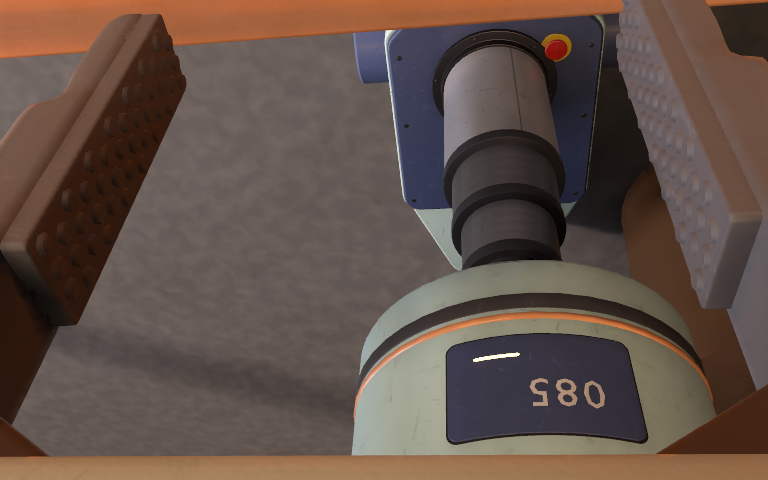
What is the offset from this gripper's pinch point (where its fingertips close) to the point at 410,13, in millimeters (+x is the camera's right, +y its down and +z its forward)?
(9, -49, 142)

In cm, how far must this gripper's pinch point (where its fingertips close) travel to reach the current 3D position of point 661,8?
4.6

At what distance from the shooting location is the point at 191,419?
7.800ft

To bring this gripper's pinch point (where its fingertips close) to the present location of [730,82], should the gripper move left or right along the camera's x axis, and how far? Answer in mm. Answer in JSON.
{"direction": "right", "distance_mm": 44}

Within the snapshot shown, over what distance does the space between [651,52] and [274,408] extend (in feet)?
7.55

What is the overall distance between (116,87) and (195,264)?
5.853 ft

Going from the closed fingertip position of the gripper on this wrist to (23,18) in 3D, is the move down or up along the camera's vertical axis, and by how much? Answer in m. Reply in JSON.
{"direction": "up", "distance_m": 0.050}

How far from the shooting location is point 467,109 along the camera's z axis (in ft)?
3.24

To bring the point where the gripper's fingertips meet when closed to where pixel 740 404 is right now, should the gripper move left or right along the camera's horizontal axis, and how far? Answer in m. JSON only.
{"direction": "right", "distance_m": 0.030}

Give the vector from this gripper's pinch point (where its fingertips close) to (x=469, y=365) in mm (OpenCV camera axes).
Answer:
(67, 137, 437)

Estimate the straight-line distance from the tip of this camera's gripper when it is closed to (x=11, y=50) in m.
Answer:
0.23

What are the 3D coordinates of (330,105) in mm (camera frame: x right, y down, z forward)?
(-110, -277, 1471)

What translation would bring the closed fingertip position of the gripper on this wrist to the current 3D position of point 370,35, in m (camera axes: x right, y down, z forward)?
(-0.024, -0.311, 1.085)

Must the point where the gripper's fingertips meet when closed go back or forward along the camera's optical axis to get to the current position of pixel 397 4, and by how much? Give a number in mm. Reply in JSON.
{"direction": "forward", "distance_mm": 140}

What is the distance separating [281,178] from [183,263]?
41.1cm

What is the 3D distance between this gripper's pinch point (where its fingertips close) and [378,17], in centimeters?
15.2

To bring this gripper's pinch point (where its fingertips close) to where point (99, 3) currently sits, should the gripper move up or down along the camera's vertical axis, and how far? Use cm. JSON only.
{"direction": "up", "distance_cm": 5.4}

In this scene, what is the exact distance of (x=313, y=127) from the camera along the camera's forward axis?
1.51 metres

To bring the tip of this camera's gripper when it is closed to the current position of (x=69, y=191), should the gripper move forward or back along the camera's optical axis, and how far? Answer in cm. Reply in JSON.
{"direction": "back", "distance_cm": 3.4}

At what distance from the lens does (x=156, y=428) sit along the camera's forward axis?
7.978ft
